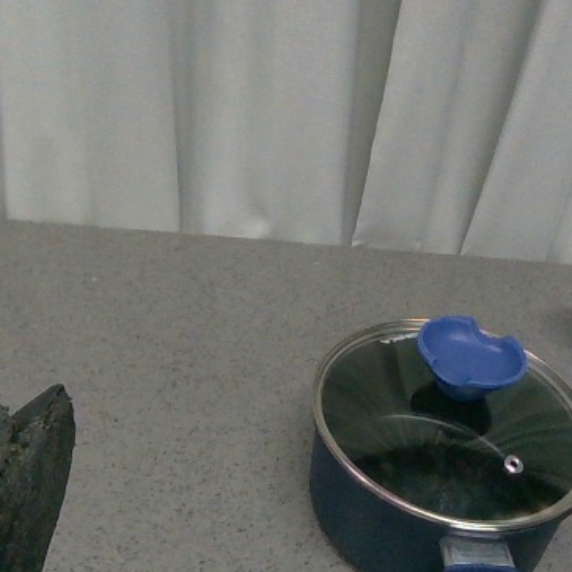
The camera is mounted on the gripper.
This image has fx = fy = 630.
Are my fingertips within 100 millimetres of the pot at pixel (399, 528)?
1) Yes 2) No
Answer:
2
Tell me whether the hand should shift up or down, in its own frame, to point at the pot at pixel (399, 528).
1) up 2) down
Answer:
2
